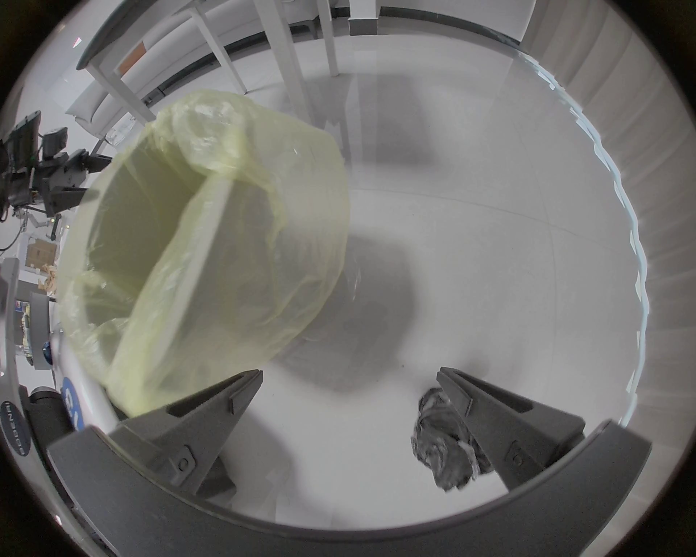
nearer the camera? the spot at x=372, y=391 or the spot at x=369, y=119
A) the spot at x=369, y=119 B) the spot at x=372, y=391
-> B
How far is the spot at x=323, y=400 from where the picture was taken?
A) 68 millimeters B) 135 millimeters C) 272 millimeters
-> C
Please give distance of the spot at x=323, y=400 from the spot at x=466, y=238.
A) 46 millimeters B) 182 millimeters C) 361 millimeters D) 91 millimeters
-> C
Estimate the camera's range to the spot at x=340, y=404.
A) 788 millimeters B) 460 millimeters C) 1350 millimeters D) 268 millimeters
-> D
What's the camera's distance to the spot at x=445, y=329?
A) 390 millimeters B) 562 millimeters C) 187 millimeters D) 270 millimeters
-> D
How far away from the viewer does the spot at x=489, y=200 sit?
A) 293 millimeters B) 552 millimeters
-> A
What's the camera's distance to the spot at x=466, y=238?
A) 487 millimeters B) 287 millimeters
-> B
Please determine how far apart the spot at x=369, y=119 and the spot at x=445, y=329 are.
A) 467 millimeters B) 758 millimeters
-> A
